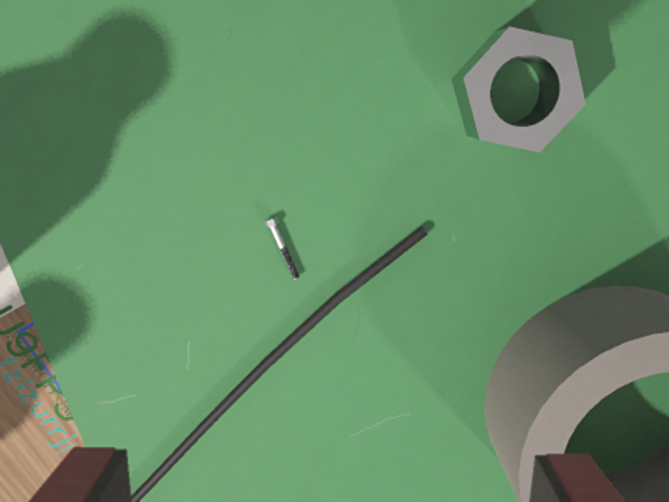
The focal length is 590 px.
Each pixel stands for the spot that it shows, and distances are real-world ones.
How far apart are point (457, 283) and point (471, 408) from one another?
0.193 feet

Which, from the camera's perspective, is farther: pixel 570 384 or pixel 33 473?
pixel 33 473

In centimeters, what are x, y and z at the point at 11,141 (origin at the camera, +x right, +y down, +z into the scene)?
(-12.5, -4.2, 22.6)

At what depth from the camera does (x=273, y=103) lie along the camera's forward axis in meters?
0.223

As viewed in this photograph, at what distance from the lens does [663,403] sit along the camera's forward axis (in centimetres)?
25.9

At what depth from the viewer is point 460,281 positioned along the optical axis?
24.3 cm

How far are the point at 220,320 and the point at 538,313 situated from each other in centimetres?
13.4

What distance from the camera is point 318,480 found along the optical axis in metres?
0.267

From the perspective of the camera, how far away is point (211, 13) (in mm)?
215

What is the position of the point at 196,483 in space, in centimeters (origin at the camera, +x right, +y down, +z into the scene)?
(-6.3, 10.5, 26.6)

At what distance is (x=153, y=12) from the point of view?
8.44 inches

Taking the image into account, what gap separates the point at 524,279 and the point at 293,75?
0.124 meters

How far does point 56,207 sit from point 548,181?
0.641 ft

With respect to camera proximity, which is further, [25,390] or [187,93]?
[25,390]

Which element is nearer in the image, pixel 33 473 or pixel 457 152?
pixel 457 152

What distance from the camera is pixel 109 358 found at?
250mm

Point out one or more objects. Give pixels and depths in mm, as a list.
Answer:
- nut (552, 83): 210 mm
- bolt (282, 246): 234 mm

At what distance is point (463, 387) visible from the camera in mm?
255
